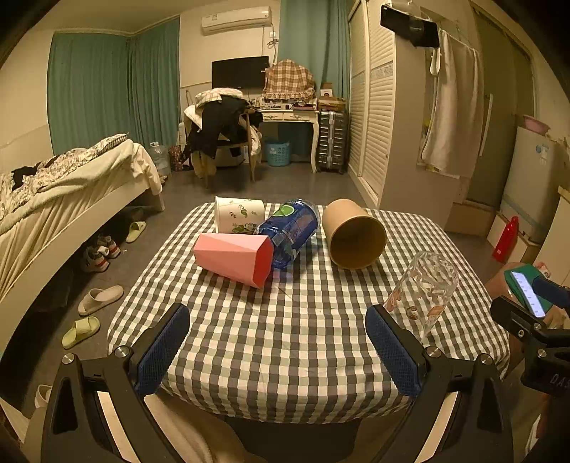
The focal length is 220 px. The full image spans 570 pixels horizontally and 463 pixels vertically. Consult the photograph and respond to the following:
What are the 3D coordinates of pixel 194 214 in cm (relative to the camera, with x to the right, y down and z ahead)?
(-17.8, -6.5, 45.0)

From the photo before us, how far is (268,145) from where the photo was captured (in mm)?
2437

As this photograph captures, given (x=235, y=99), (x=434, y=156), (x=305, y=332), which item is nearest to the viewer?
(x=305, y=332)

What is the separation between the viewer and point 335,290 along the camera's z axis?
27.6 cm

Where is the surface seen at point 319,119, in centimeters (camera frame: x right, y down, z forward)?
(44.7, -132.3, 202.4)

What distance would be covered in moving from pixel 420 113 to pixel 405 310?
1336 millimetres

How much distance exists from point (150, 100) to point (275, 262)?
11.940 ft

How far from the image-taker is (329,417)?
17.2cm

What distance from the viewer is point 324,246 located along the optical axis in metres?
0.356

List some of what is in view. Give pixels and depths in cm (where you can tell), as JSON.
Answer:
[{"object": "blue plastic bottle", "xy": [290, 232], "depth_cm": 28.7}, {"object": "pink cup", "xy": [235, 258], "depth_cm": 25.8}, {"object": "white flowered cup", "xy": [241, 216], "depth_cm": 35.0}, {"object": "brown paper cup", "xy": [355, 233], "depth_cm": 33.4}, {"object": "bed", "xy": [53, 199]}]

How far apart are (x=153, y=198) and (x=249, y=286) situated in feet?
5.334

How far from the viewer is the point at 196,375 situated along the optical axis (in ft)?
0.581

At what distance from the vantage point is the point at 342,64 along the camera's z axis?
6.149ft

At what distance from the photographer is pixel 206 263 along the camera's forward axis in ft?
0.914

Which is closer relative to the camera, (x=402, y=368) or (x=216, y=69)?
(x=402, y=368)

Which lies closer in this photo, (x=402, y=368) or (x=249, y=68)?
(x=402, y=368)

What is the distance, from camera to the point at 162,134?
2.732 metres

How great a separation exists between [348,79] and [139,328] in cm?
291.6
